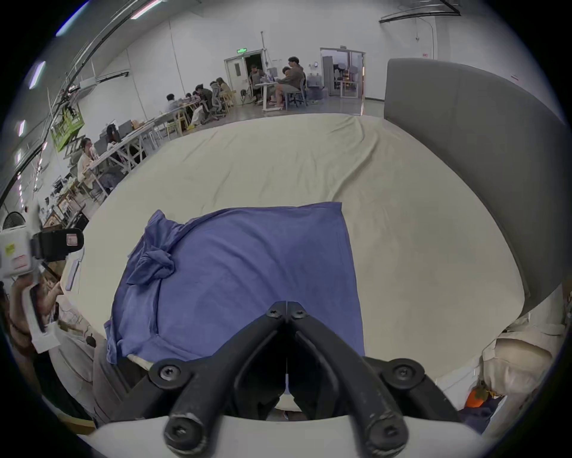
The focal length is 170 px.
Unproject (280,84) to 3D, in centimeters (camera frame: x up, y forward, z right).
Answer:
(319.3, 284.5, -12.0)

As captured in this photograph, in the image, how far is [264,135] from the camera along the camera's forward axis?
0.77 meters

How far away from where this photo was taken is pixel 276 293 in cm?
26.5

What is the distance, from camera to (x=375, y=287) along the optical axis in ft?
0.83

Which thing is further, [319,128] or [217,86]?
[217,86]

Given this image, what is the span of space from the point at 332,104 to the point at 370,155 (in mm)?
4966

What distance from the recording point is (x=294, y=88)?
9.566 ft

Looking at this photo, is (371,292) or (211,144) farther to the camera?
(211,144)

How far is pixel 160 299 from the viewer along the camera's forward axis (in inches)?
10.45

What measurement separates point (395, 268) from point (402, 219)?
140 mm

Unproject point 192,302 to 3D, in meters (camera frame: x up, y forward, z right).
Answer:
(-0.134, 0.261, -0.170)

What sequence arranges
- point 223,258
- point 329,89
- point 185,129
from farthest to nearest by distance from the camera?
point 329,89 > point 185,129 > point 223,258

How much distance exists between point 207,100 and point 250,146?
168.82 inches

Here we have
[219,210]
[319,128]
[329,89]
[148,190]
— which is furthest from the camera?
[329,89]

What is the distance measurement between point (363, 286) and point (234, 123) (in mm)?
1349

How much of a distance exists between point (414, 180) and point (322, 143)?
1.279ft

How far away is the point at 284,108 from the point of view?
3.52 metres

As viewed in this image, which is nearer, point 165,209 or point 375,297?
point 375,297

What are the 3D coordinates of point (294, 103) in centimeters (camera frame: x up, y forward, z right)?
(337.0, 373.5, 23.8)

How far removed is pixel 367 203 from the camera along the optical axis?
15.10 inches

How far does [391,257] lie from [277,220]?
24.9 centimetres

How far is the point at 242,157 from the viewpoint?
0.62m

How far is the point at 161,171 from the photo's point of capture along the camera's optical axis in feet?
2.28
